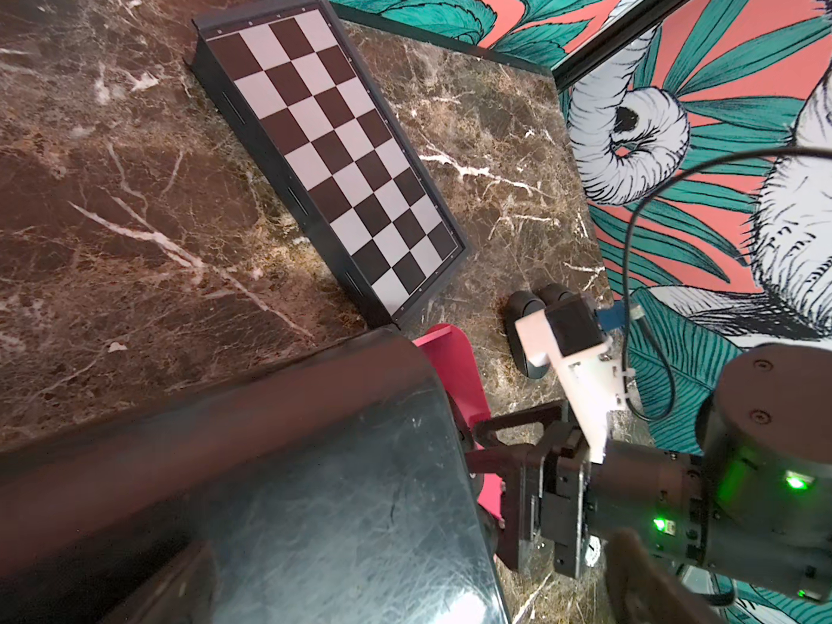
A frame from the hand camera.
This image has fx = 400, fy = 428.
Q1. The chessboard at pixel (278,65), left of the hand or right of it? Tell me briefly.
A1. From what I can see, left.

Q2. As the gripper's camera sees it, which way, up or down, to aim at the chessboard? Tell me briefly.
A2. Needs to go up.

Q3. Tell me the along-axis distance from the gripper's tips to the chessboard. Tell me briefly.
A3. Roughly 292 mm ahead of the tips.

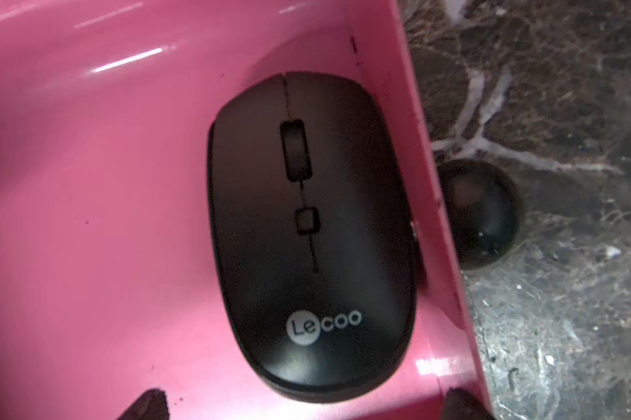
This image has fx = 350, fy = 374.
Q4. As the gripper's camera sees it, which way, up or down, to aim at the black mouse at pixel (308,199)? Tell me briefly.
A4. Needs to go up.

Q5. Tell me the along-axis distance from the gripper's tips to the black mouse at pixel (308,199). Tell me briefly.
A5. Roughly 26 mm ahead of the tips.

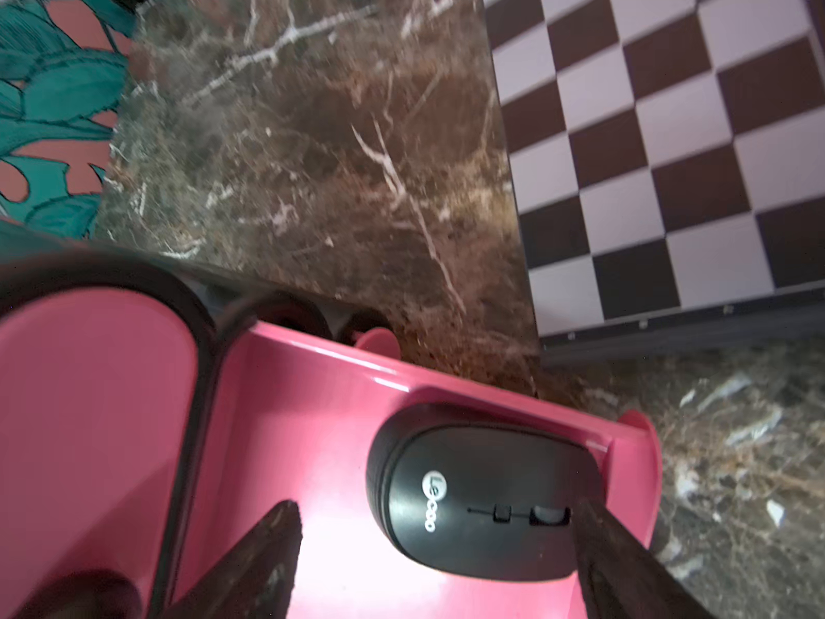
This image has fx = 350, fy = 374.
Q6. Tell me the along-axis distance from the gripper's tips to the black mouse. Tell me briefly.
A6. Roughly 28 mm ahead of the tips.

